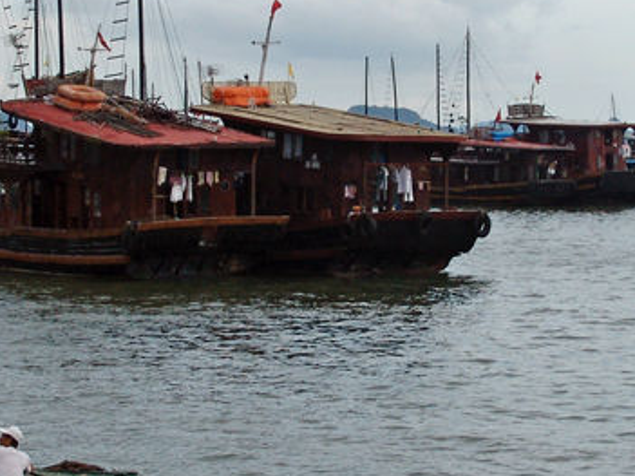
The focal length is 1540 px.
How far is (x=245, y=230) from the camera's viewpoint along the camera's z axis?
43.0m

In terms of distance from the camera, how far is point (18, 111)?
1837 inches

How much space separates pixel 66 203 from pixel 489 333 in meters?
15.9

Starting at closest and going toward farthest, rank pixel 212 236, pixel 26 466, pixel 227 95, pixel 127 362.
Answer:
1. pixel 26 466
2. pixel 127 362
3. pixel 212 236
4. pixel 227 95

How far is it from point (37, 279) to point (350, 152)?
984 centimetres

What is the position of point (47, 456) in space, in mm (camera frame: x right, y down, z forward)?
(-3880, 3145, 22316)

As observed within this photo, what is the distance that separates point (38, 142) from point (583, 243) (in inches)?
1092

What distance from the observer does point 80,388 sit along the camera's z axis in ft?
90.9

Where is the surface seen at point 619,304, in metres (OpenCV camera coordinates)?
(8.36, 1.85, 42.86)

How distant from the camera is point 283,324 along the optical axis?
3614 centimetres

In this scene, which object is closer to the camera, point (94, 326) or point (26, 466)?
point (26, 466)

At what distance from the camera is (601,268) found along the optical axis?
54.0 m

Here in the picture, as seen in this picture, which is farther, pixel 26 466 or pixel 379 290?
pixel 379 290

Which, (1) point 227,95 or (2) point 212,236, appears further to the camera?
(1) point 227,95

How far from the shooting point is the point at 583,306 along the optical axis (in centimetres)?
4226

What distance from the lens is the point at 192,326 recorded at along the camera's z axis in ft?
117

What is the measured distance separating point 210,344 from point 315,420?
8196mm

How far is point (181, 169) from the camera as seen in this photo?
43.5 m

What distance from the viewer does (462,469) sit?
71.7 feet

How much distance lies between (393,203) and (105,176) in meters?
8.80

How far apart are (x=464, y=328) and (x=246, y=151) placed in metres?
10.9

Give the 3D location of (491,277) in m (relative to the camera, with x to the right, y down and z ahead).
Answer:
(5.58, 1.27, 49.70)

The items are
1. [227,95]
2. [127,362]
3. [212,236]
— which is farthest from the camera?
[227,95]
